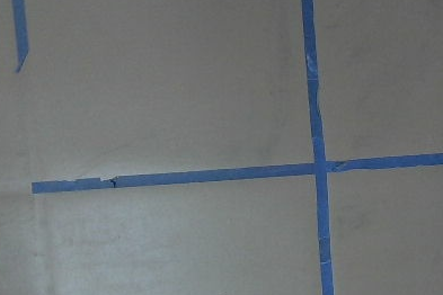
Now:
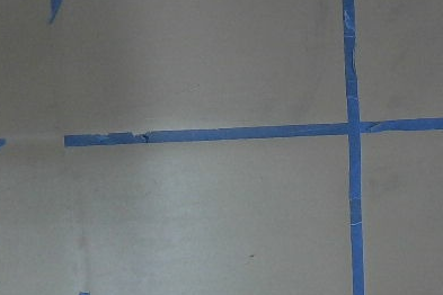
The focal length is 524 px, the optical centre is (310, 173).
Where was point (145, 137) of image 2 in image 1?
[113, 182]
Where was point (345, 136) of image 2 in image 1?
[312, 176]
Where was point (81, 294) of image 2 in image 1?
out of view
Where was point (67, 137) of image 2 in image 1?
[34, 184]
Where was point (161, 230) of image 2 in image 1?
[131, 274]
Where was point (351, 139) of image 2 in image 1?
[317, 178]
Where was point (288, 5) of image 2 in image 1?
[251, 50]
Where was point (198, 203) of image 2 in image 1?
[168, 246]
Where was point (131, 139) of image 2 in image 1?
[99, 184]
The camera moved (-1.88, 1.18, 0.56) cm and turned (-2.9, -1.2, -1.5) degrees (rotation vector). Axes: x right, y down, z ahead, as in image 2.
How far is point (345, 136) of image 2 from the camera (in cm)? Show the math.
Match in image 1: (312, 176)
Lens distortion: small
Without the rotation = (312, 176) rotated by (2.9, 1.2, 1.5) degrees = (323, 150)
Parallax in x = 323 − 345 = -22 px
Pixels from centre = 323 − 310 = 13 px
Depth = (focal length × move right − pixels from centre × move ahead) ÷ parallax = (524 × (-1.88) − 13 × 0.56) ÷ (-22) = (-985.12 − 7.28) ÷ (-22) = -992.4 ÷ (-22) = 45.1 cm
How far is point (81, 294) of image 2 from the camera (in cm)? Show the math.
Match in image 1: out of view, so can't triangulate
Estimated depth ≈ 47.2 cm
